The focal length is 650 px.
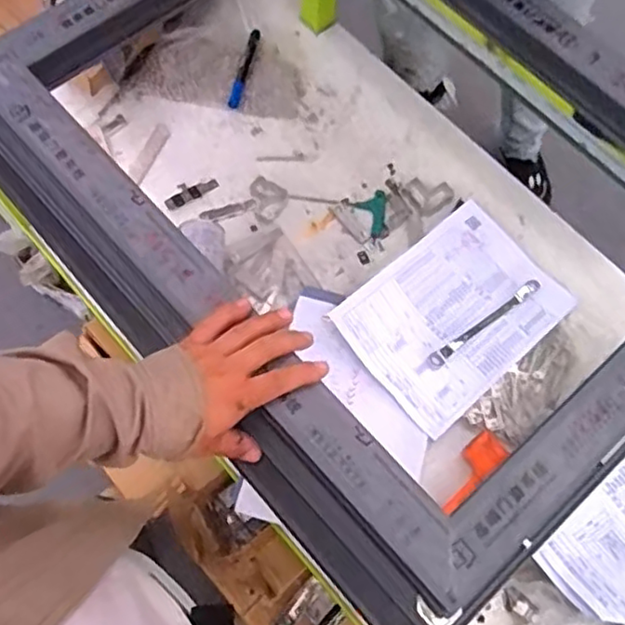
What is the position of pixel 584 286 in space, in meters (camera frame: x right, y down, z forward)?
(0.375, -0.034, 0.900)

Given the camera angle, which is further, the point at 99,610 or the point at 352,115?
the point at 352,115

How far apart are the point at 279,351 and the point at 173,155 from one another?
54.2cm

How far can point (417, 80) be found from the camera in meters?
1.213

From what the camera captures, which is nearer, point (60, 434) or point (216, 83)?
point (60, 434)

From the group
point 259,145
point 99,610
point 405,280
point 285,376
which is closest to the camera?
point 99,610

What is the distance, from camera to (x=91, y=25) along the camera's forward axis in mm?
706

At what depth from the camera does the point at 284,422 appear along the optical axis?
54.2cm

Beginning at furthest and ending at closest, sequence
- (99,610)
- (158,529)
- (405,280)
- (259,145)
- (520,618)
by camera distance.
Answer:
(158,529) > (259,145) > (405,280) > (520,618) > (99,610)

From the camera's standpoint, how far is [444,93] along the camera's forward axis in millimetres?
1278

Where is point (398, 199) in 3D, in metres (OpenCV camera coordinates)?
(0.127, -0.166, 0.971)

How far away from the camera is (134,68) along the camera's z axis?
3.407ft

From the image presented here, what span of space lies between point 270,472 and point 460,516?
0.552 ft

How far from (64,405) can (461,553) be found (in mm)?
320

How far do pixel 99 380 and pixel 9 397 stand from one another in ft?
0.209

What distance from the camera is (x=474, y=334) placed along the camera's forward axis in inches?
33.86

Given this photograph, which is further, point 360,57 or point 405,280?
point 360,57

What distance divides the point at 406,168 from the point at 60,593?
79.9 centimetres

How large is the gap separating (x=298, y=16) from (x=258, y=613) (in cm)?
98.0

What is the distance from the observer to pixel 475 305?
34.59 inches

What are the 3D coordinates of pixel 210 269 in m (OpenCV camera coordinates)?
(-0.093, -0.039, 0.599)

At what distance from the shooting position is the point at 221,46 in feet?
3.433

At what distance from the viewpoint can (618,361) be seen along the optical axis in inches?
22.32
